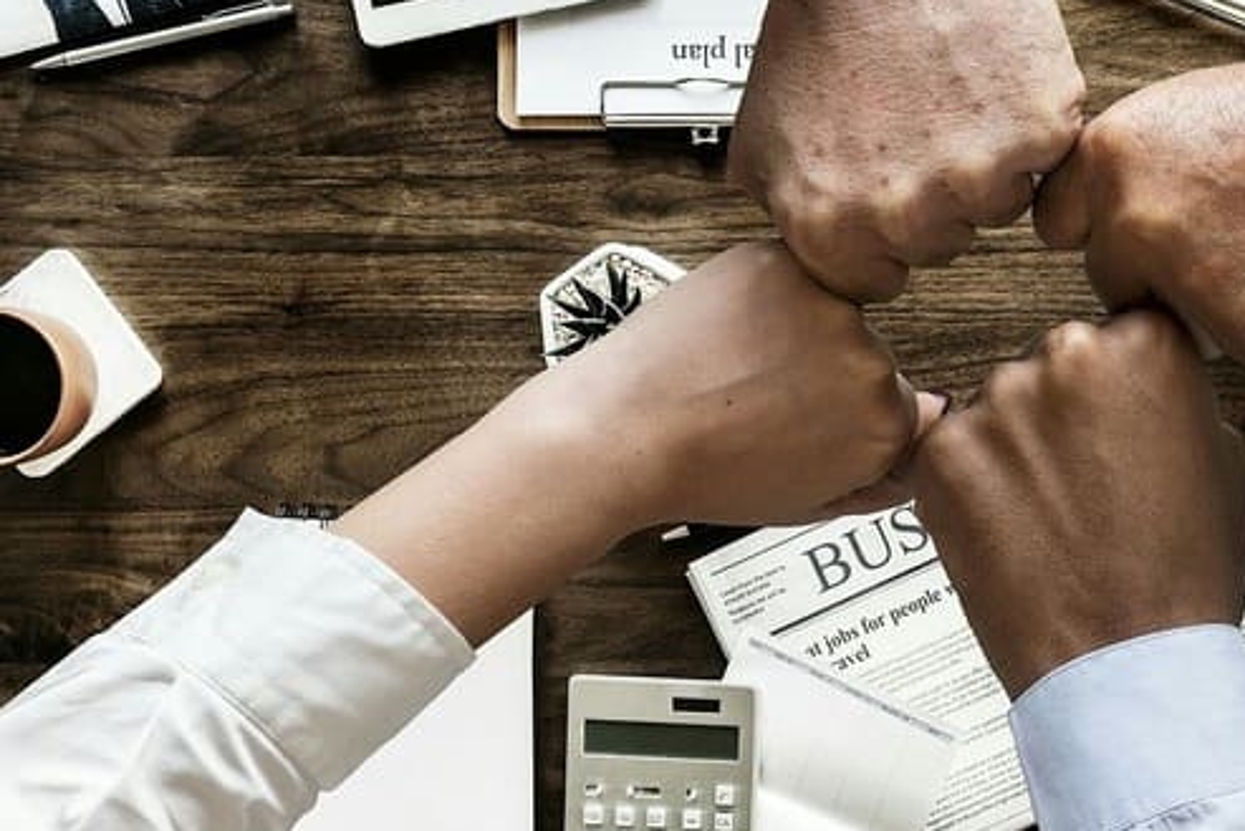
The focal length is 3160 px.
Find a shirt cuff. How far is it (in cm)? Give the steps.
Pixel: (304, 640)
Endpoints: (165, 587), (438, 693)
Apparent size = √((438 − 165)² + (693 − 587)²) = 293 px
Real size ≈ 12.2 cm
Depth = focal length × real size / apparent size = 3160 × 12.2 / 293 = 131.6 cm
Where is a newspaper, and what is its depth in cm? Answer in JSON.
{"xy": [935, 647], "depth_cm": 151.3}
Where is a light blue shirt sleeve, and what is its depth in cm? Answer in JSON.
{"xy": [1178, 791], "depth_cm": 128.6}
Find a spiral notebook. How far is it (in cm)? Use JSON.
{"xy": [420, 814], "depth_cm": 151.5}
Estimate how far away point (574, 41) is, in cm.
153.3
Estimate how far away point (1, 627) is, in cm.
154.5
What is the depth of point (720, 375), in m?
1.39
